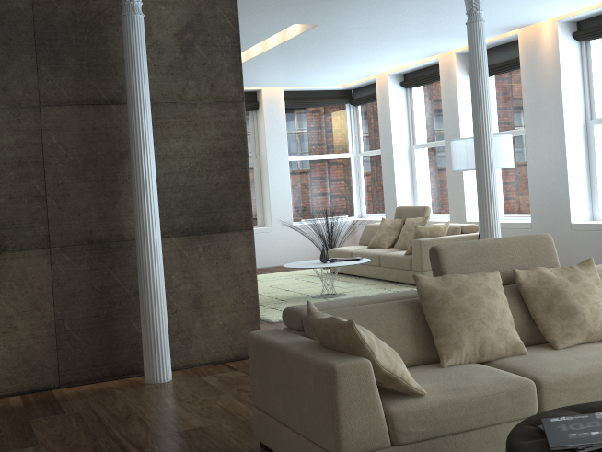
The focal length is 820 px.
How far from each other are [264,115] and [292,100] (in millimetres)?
681

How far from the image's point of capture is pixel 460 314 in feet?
13.2

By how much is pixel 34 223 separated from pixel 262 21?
3.49 metres

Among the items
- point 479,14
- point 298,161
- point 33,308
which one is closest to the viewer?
point 33,308

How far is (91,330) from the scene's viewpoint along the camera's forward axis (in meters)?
5.89

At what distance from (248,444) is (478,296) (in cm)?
140

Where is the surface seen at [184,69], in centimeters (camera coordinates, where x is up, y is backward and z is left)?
(119, -614, 88)

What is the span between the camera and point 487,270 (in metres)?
4.40

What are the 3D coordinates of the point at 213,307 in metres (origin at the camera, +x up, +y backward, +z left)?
(-0.62, -6.26, 0.67)

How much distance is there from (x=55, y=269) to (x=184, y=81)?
168 cm

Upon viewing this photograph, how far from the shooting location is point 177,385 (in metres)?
5.68

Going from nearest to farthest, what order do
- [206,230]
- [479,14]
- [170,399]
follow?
[170,399], [206,230], [479,14]

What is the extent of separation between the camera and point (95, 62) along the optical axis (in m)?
5.87

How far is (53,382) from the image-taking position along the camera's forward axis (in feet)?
19.0

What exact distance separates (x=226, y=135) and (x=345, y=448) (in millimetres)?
3468

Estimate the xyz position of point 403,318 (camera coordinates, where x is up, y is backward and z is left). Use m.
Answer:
(-0.46, -4.09, -0.51)

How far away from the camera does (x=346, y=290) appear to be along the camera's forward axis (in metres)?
9.93

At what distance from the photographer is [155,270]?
18.9 feet

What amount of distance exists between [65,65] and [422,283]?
3.17 m

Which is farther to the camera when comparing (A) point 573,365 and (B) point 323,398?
(A) point 573,365

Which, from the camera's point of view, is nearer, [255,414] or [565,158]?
[255,414]

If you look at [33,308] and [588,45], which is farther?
[588,45]

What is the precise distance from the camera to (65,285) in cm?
582
